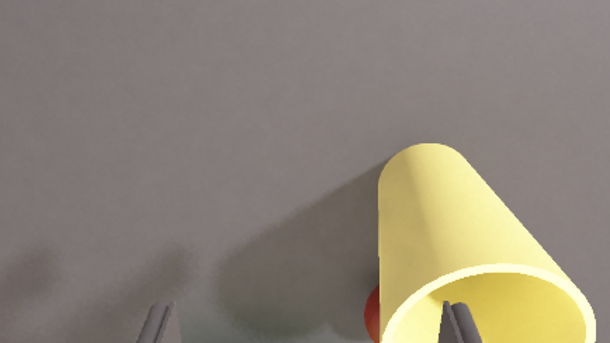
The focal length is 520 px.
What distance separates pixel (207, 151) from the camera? 10.2 inches.
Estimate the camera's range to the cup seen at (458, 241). 6.5 inches.
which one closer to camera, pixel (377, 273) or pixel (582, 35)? Pixel (582, 35).
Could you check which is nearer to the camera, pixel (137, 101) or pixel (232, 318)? Pixel (137, 101).
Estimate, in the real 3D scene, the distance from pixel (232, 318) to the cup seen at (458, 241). 7.1 inches.
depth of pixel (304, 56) 9.3 inches.
